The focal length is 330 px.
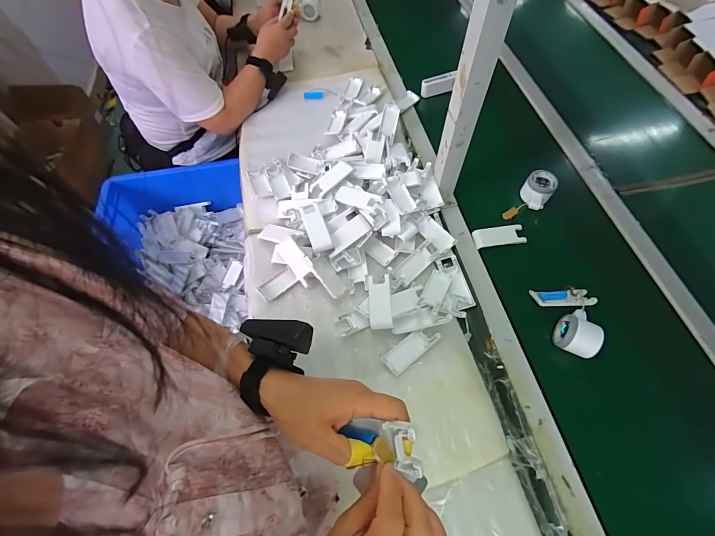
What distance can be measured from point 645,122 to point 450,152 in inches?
26.71

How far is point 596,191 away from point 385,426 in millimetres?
735

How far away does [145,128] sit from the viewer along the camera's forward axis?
0.925 m

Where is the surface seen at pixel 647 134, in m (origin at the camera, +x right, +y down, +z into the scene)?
(0.768, -0.353, 0.885)

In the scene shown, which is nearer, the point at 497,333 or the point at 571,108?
the point at 497,333

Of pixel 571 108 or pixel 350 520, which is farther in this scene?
pixel 571 108

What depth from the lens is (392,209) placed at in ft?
2.166

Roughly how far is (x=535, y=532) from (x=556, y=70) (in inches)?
48.95

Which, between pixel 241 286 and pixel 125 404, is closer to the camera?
pixel 125 404

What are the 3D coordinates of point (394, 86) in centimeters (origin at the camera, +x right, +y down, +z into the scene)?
(9.9, -48.3, 89.2)

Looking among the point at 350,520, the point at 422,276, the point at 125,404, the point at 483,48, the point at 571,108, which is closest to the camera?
the point at 125,404

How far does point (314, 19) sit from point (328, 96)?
1.255 feet

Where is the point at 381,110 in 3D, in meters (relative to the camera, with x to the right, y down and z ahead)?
(0.060, -0.385, 0.817)

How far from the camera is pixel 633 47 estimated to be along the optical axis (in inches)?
38.96

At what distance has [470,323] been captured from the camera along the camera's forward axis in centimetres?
59.0

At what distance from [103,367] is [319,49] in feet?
3.506

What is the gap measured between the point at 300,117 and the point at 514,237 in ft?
1.961

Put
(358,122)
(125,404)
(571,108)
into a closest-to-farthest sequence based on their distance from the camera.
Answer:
1. (125,404)
2. (358,122)
3. (571,108)

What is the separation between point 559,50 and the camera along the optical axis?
1.090 meters

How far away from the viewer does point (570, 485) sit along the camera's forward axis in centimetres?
48.2

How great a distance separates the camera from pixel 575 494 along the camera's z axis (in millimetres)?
476

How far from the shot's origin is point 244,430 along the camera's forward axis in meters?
0.287

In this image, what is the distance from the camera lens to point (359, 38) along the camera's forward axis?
3.329ft
